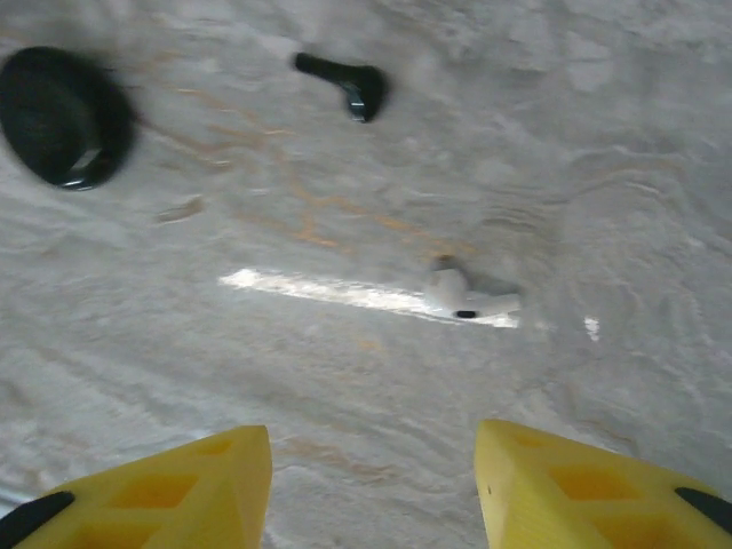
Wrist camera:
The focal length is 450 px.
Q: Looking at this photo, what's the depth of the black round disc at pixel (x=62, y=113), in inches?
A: 5.9in
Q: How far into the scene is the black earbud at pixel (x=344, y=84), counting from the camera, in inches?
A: 5.1in
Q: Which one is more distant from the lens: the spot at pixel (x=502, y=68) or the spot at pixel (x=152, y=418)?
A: the spot at pixel (x=152, y=418)
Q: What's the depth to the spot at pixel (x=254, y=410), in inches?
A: 8.2in
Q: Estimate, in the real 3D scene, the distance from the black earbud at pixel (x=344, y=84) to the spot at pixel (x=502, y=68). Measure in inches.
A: 1.8in
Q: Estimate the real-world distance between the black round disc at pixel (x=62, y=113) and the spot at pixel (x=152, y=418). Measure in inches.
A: 5.9in
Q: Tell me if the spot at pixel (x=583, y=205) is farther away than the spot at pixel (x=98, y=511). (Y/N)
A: Y
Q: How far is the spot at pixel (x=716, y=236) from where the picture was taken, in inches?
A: 5.2in
